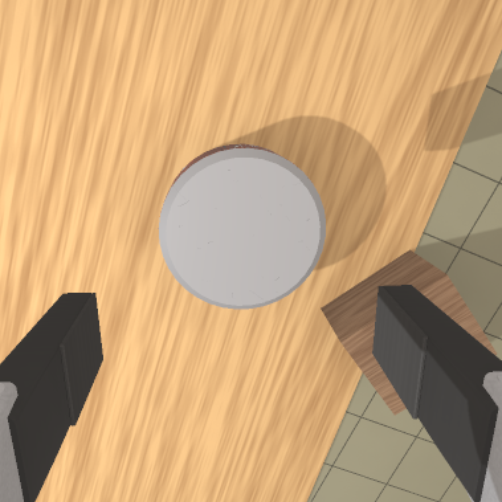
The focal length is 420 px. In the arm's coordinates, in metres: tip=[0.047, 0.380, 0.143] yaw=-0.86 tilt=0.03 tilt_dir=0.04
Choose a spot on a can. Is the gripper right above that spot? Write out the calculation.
Can: at (241, 227)
Spot straight below the gripper: (224, 239)
Error right in the picture: about 0.009 m
Error up in the picture: about 0.006 m
Picture right, in the arm's axes = (cos(yaw), sin(yaw)) = (cos(-0.86), sin(-0.86)) = (0.652, -0.758)
Picture up, in the arm's axes = (-sin(yaw), cos(yaw)) = (0.758, 0.652)
Move = error right * picture right + error up * picture up = 0.009 * (0.652, -0.758) + 0.006 * (0.758, 0.652) = (0.010, -0.003) m
Target = tip + move = (0.047, 0.380) + (0.010, -0.003) = (0.057, 0.377) m
Distance to move = sqrt(0.010^2 + (-0.003)^2) = 0.010 m
Lined up (within 0.02 m)? 0.010 < 0.02, so yes
